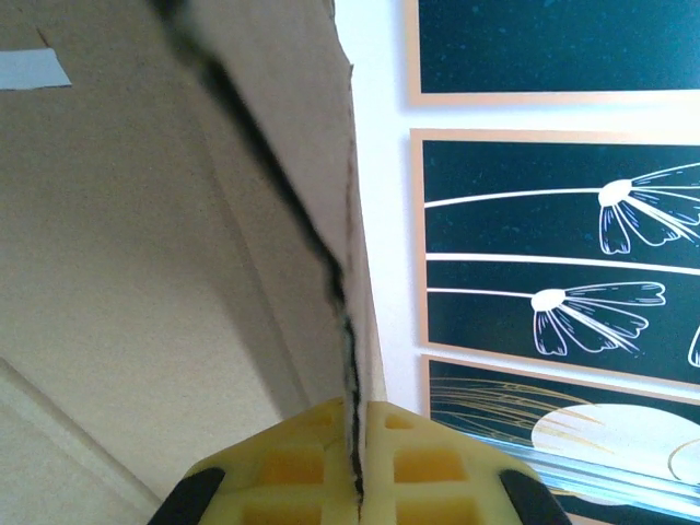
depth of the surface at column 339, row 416 The depth of the surface at column 339, row 416 is 8.3 cm.
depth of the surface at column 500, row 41 The depth of the surface at column 500, row 41 is 31.3 cm.
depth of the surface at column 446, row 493 The depth of the surface at column 446, row 493 is 6.1 cm.
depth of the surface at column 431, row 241 The depth of the surface at column 431, row 241 is 46.7 cm.
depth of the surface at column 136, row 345 The depth of the surface at column 136, row 345 is 19.3 cm.
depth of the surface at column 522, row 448 The depth of the surface at column 522, row 448 is 72.6 cm.
